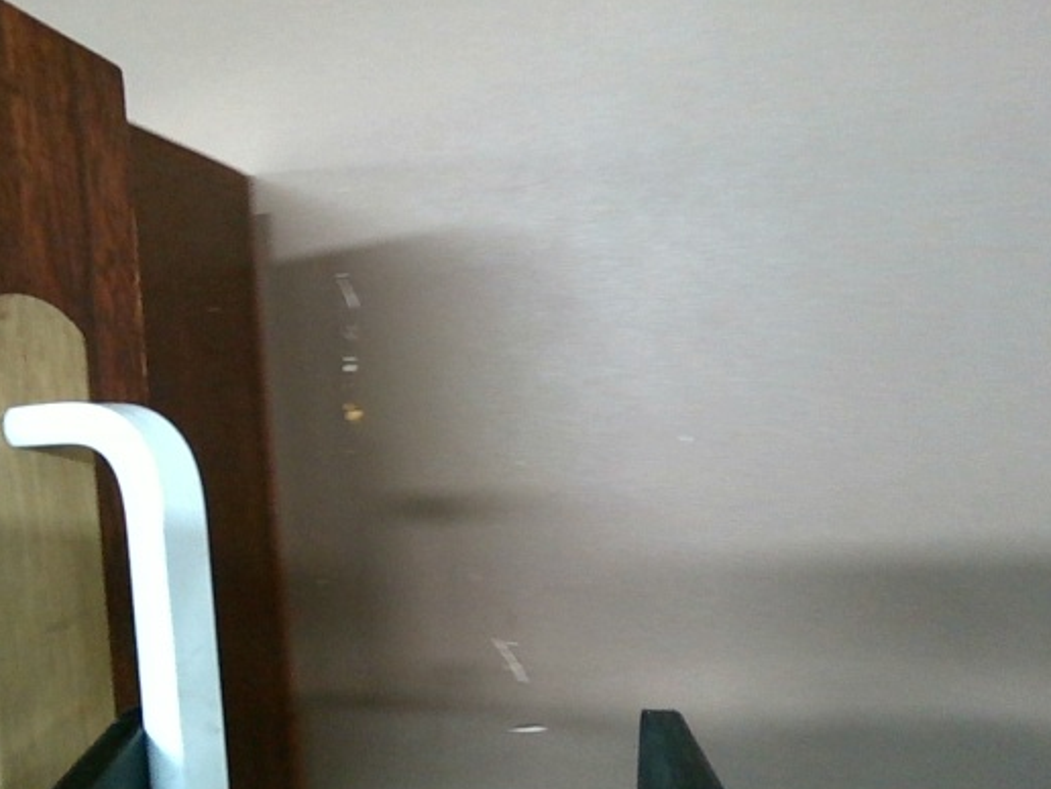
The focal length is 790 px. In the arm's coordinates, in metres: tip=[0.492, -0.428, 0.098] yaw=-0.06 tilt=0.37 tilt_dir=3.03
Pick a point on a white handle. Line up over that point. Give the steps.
White handle: pixel (147, 451)
Spot straight below the gripper: (544, 592)
Offset right in the picture ≈ -0.029 m
Offset up in the picture ≈ 0.061 m
Picture right, in the arm's axes = (cos(yaw), sin(yaw)) = (cos(-0.06), sin(-0.06)) = (0.998, -0.060)
Picture up, in the arm's axes = (-sin(yaw), cos(yaw)) = (0.060, 0.998)
Move = offset right · picture right + offset up · picture up = -0.029 · (0.998, -0.060) + 0.061 · (0.060, 0.998) = (-0.025, 0.063) m
New position = tip + move = (0.492, -0.428) + (-0.025, 0.063) = (0.467, -0.365) m
Length of the move = √((-0.025)² + 0.063²) = 0.068 m
Lined up before the move (within 0.02 m)? 0.068 ≥ 0.02, so no
